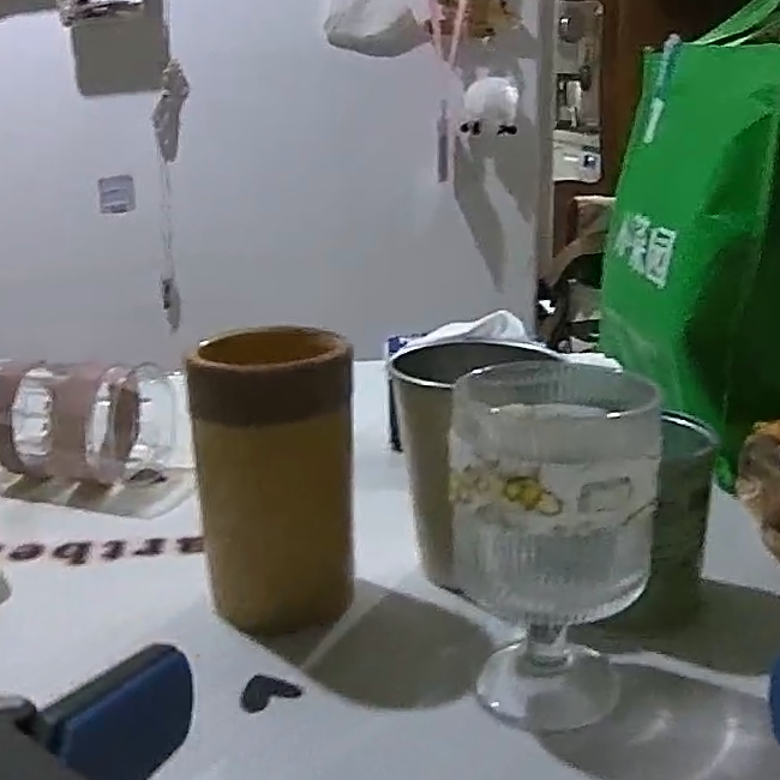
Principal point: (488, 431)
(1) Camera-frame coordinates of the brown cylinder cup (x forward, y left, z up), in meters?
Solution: [0.358, 0.090, -0.021]
